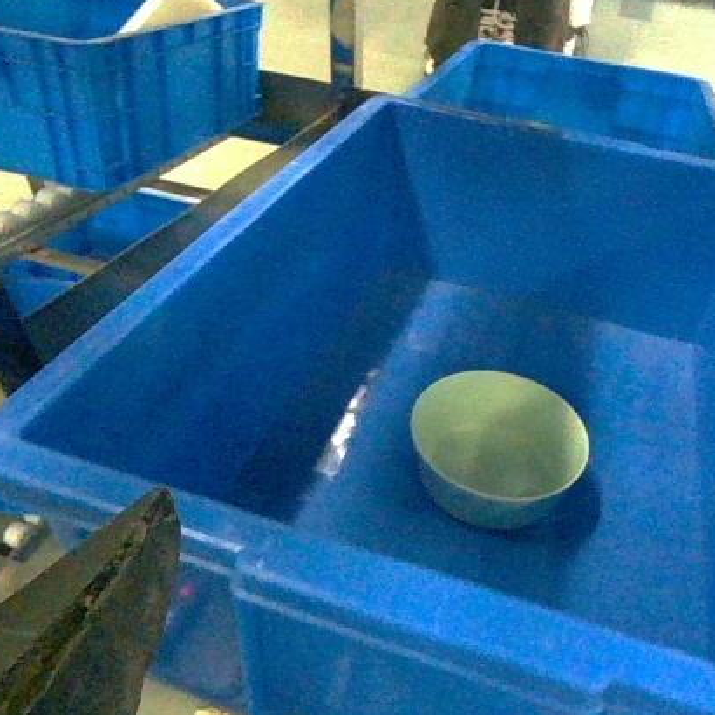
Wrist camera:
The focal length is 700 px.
How far must the end effector move forward until its tips are level with the green bowl? Tell me briefly.
Estimated 34.7 centimetres.
Can you tell me the distance from the gripper's fingers to the large blue bin? Tell me briefly.
That's about 11.8 centimetres.
The green bowl - right of the hand or not?
yes
